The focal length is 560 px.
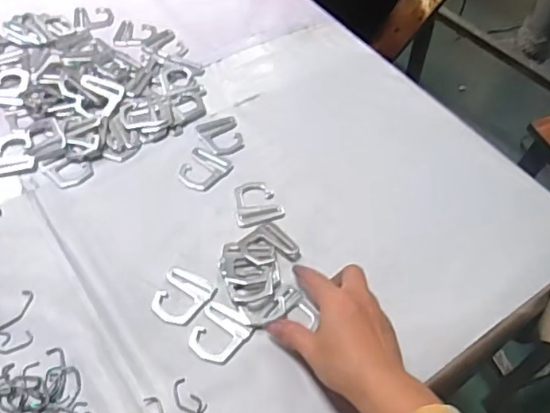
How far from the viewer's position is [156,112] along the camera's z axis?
628 millimetres

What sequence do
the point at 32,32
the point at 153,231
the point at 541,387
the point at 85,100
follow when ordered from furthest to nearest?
the point at 541,387 → the point at 32,32 → the point at 85,100 → the point at 153,231

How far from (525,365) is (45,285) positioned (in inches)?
39.93

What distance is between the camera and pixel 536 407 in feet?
4.177

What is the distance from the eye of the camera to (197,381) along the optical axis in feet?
1.509

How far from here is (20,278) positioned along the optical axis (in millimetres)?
506

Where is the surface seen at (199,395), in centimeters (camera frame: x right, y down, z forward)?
(-6.1, 15.4, 45.4)

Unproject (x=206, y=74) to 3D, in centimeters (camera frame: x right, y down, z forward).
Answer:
(-8.4, -16.3, 68.4)

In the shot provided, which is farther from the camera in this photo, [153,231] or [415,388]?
[153,231]

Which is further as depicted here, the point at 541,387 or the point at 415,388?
the point at 541,387

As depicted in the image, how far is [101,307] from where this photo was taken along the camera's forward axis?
0.494 m

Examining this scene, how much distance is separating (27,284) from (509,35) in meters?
2.077

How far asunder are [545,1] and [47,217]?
1.823 metres

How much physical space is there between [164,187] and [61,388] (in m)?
0.220

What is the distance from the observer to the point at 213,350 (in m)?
0.476

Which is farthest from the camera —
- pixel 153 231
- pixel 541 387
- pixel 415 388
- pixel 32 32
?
pixel 541 387

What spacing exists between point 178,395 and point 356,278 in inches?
6.88

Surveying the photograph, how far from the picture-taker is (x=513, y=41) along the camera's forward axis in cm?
204.0

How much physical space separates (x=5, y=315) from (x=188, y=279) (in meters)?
0.160

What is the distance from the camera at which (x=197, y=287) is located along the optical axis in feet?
1.675

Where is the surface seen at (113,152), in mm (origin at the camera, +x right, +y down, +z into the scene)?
(-176, -58, 606)

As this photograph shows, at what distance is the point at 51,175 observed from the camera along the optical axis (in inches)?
22.94

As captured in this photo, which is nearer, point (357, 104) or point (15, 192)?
point (15, 192)
